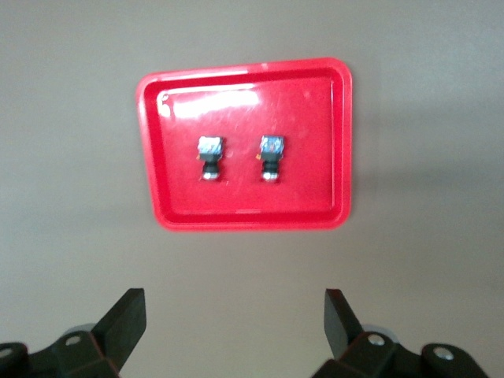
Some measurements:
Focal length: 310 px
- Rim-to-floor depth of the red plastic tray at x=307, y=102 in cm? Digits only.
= 2.7
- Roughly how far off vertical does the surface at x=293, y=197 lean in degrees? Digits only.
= 89
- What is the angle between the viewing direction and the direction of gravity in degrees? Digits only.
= 16
